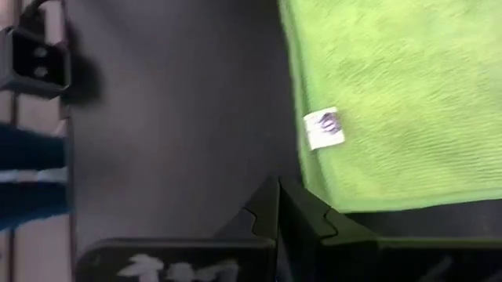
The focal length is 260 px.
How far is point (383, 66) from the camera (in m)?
0.15
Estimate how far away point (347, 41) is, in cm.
15.9
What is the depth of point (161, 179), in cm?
19.8
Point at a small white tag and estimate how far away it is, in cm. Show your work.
Pixel: (323, 128)
Edges: (319, 110), (328, 145)
Apparent span = √((328 - 319)² + (145 - 110)²) = 36 px
Actual span ≈ 2.3 cm
Distance = focal length × actual span / apparent span = 260 × 2.3 / 36 = 16.6 cm
